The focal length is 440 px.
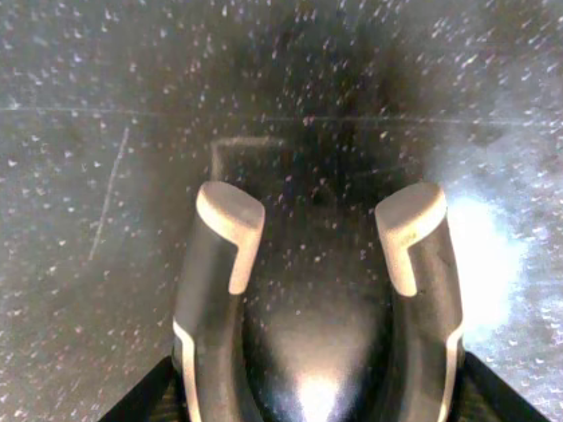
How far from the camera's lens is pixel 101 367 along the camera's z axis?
10.5 cm

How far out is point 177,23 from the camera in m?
0.082

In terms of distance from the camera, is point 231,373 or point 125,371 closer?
point 231,373

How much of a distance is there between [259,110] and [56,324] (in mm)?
68

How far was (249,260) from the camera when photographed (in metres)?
0.077

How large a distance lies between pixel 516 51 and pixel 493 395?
0.063 meters

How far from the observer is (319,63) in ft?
0.268

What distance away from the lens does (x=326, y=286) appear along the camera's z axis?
9.5 centimetres

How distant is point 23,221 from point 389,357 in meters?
0.086

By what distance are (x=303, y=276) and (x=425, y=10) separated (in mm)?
58

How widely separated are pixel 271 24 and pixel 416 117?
32mm

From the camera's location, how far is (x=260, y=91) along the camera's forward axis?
8.4 cm

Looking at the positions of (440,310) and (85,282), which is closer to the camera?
(440,310)

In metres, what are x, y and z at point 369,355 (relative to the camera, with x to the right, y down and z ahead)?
(0.021, 0.034, 0.099)

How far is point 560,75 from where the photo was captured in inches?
3.16

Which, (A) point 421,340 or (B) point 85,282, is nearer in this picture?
(A) point 421,340

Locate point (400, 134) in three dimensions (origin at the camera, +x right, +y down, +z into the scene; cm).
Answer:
(2.3, -1.5, 8.5)

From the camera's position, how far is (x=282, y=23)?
0.080 meters

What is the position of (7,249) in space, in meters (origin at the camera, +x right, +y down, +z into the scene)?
(-0.059, 0.008, 0.097)

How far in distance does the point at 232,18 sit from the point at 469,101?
47 millimetres

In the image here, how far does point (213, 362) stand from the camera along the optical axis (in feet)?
0.258
